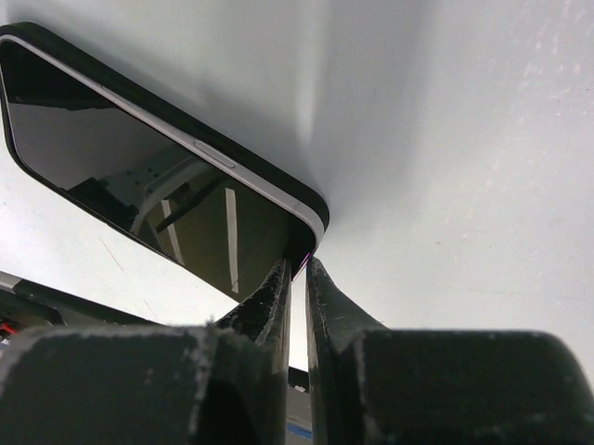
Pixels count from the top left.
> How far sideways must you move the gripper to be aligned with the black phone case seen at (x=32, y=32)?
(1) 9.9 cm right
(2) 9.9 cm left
2
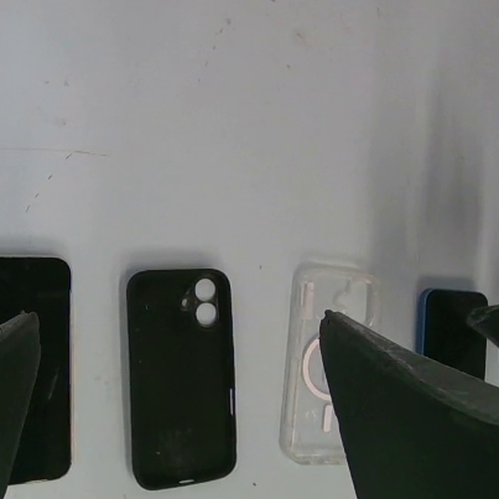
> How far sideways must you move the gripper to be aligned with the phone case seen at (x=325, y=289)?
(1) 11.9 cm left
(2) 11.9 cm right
2
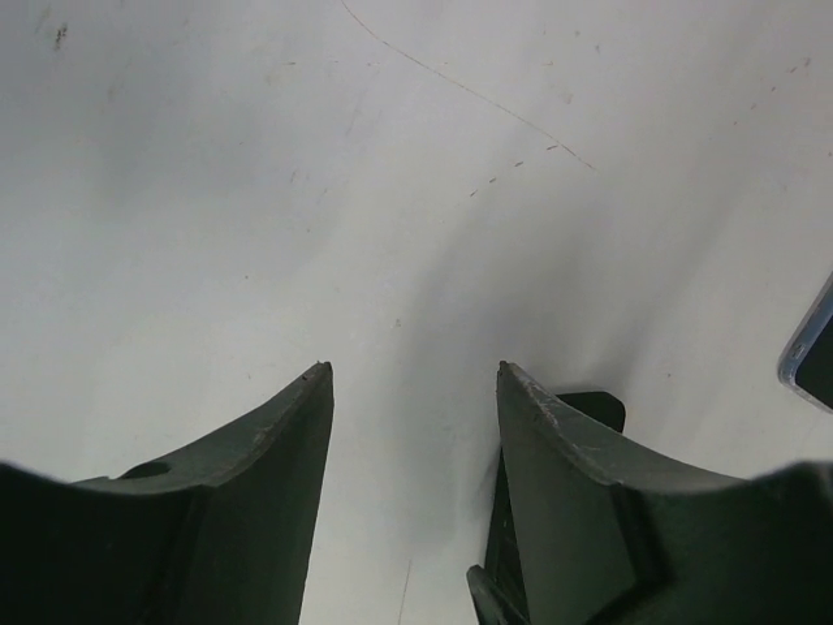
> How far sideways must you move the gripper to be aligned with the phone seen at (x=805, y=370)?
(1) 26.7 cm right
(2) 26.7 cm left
1
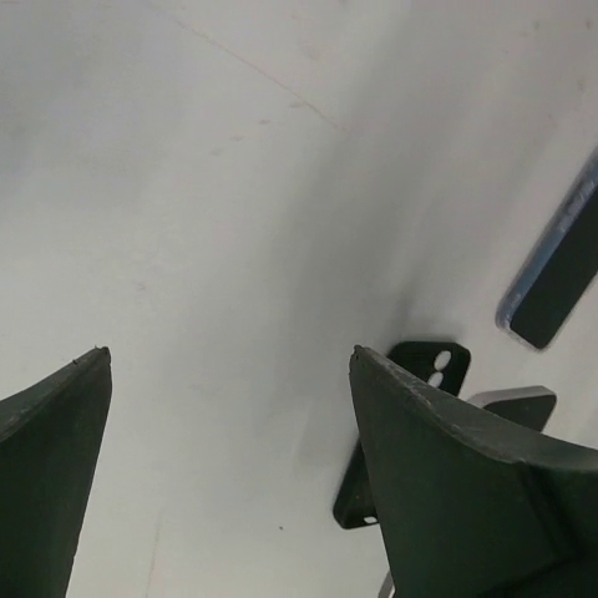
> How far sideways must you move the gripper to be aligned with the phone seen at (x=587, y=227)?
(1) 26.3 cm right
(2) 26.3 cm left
1
